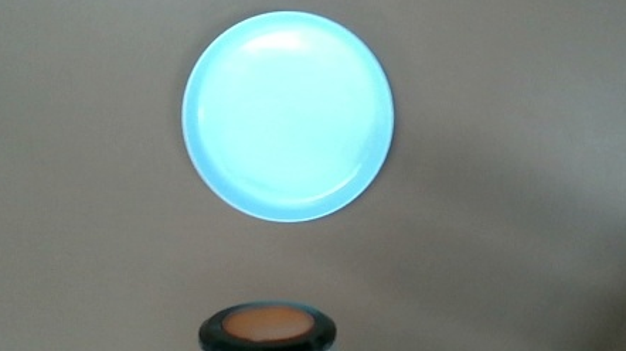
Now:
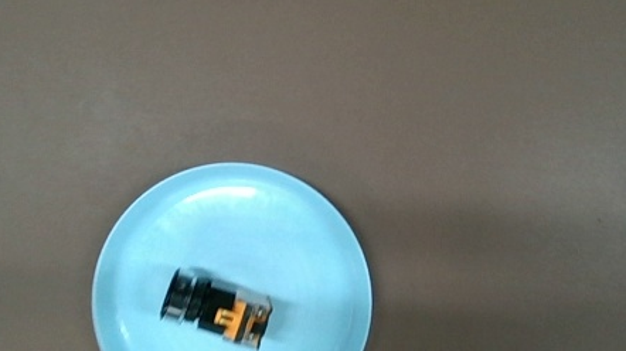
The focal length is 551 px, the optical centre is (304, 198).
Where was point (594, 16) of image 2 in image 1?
out of view
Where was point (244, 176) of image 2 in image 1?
[322, 28]
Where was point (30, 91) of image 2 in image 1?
out of view
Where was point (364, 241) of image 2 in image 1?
[395, 104]
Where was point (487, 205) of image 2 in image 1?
[494, 104]
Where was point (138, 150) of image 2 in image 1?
out of view
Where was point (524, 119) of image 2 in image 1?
[545, 47]
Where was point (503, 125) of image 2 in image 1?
[528, 46]
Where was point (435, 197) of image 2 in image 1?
[458, 87]
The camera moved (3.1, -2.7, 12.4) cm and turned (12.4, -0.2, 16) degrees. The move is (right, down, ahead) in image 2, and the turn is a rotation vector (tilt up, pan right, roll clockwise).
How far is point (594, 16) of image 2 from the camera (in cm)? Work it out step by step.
Match in image 1: out of view, so can't triangulate
Estimated depth ≈ 37.6 cm
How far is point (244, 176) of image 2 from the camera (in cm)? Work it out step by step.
Match in image 1: (322, 28)
Lens distortion: small
With the camera's turn undone = (322, 28) rotated by (-12.4, 0.2, -16) degrees = (294, 152)
Disparity in x = 294 − 244 = 50 px
Pixels from centre = 294 − 304 = -10 px
Depth = (focal length × move right − pixels from centre × move ahead) ÷ disparity = (551 × 3.1 − (-10) × 12.4) ÷ 50 = (1708.1 − (-124)) ÷ 50 = 1832.1 ÷ 50 = 36.6 cm
